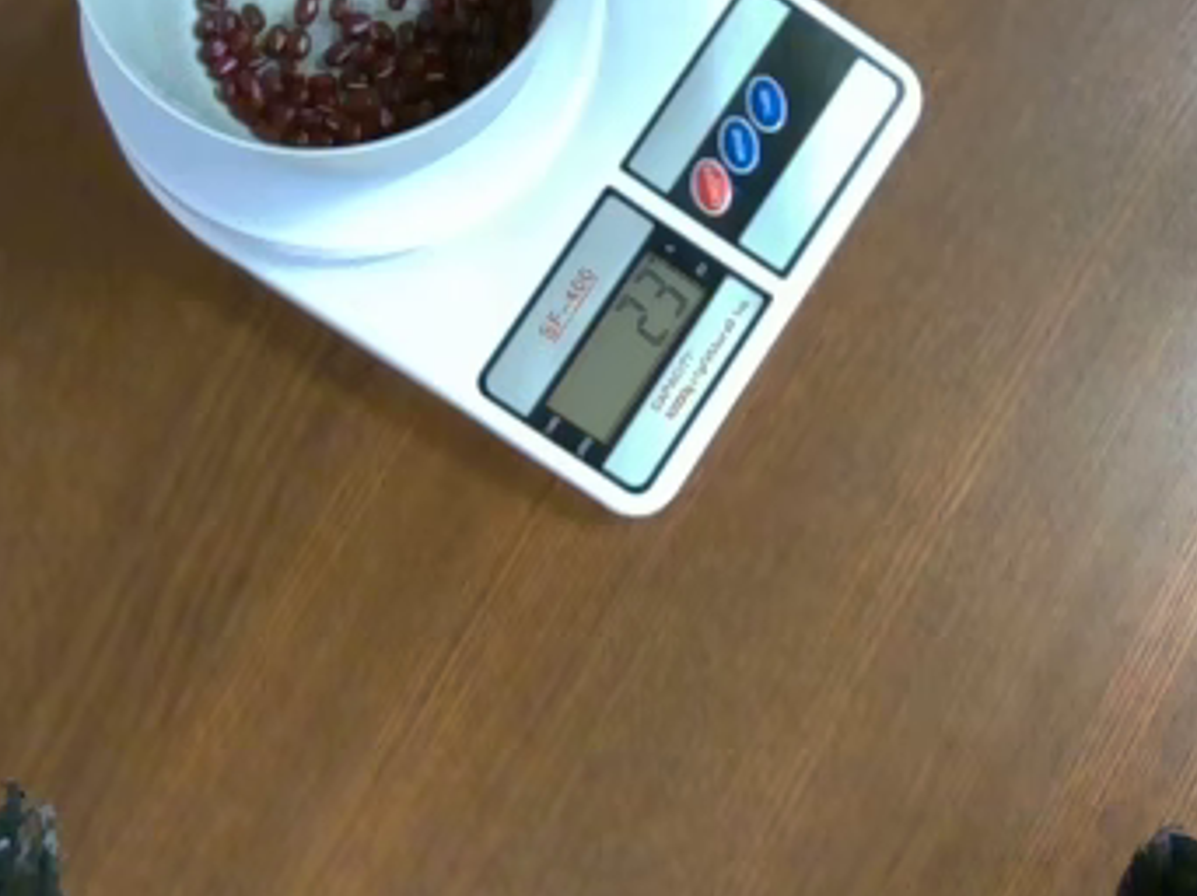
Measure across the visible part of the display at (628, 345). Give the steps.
Real size ≈ 5.3 cm
Opposite edges: (574, 425), (681, 270)
Size in pixels = √((681 − 574)² + (425 − 270)²) = 188 px
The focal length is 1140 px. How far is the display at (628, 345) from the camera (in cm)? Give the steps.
Distance = focal length × real size / size in pixels = 1140 × 5.3 / 188 = 32.1 cm
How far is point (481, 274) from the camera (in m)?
0.312
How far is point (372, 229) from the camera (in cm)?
30.0
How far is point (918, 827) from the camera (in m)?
0.317
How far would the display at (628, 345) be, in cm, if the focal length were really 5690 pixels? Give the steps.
Distance = focal length × real size / size in pixels = 5690 × 5.3 / 188 = 160.4 cm
